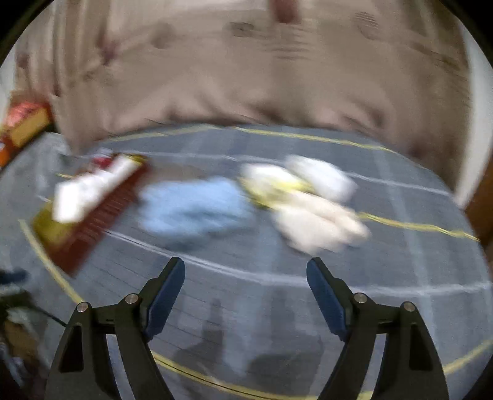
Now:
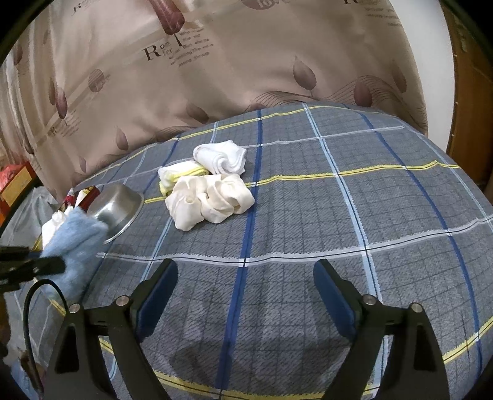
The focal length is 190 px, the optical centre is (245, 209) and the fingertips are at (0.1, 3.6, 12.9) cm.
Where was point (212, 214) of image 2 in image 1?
[331, 242]
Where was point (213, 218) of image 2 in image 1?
[330, 245]
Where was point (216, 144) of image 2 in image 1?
[317, 162]
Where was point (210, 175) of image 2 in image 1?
[319, 197]
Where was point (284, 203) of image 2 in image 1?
[376, 243]
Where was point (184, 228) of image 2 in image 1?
[304, 250]
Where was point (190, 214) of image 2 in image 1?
[313, 237]
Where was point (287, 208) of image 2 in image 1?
[379, 249]
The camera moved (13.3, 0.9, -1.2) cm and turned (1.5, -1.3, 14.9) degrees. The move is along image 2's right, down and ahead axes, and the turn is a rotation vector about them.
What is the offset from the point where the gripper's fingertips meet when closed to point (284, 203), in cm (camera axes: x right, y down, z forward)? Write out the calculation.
Same point in image 1: (376, 243)
Lens distortion: too large to triangulate
Depth ≈ 19.4 cm
Right of the camera = (x - centre x) × depth / focal length = (284 - 245) × 19.4 / 190 = 4.0 cm
Down from the camera = (y - centre y) × depth / focal length = (203 - 209) × 19.4 / 190 = -0.6 cm
Offset = (right, down, depth) - fingertips = (4.0, -0.6, 19.4) - (0.1, 3.6, 12.9) = (3.9, -4.2, 6.5) cm
Between the fingers? no
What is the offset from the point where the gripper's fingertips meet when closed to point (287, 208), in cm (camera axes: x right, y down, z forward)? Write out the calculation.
Same point in image 1: (379, 249)
Lens distortion: too large to triangulate
Depth ≈ 18.8 cm
Right of the camera = (x - centre x) × depth / focal length = (287 - 245) × 18.8 / 190 = 4.2 cm
Down from the camera = (y - centre y) × depth / focal length = (208 - 209) × 18.8 / 190 = -0.1 cm
Offset = (right, down, depth) - fingertips = (4.2, -0.1, 18.8) - (0.1, 3.6, 12.9) = (4.1, -3.7, 5.9) cm
Between the fingers? no
